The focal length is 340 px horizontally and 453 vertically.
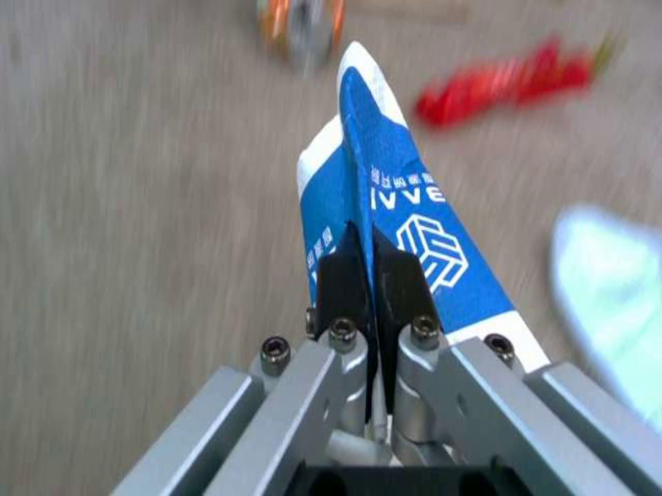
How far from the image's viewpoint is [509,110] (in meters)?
0.424

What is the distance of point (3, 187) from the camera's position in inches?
8.49

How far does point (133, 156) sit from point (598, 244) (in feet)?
1.243

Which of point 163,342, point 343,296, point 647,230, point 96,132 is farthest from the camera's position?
point 647,230

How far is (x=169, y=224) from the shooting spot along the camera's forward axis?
0.230 metres

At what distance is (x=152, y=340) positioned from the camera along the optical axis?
0.188m

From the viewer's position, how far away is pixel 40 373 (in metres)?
0.168

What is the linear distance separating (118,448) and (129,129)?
0.189 metres

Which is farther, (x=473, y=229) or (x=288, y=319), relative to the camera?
(x=473, y=229)

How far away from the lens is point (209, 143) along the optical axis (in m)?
0.278

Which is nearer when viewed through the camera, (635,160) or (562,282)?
(562,282)

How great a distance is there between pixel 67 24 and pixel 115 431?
31.3 cm

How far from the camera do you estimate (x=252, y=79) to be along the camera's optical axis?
339 millimetres

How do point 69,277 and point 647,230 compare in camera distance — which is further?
point 647,230

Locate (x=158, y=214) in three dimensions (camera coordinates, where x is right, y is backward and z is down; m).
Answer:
(-0.122, -0.232, -0.015)

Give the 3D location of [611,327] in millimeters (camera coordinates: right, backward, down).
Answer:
(211, -250, 49)

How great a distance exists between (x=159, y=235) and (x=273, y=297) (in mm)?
84

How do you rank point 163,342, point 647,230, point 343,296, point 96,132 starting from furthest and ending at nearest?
point 647,230 → point 96,132 → point 163,342 → point 343,296

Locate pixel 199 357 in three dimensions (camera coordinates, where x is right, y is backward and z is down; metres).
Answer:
(-0.077, -0.190, 0.050)

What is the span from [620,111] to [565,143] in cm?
18.2

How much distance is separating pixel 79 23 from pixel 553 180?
19.87 inches

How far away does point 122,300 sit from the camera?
0.642ft

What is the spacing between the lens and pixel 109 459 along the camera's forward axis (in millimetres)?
157
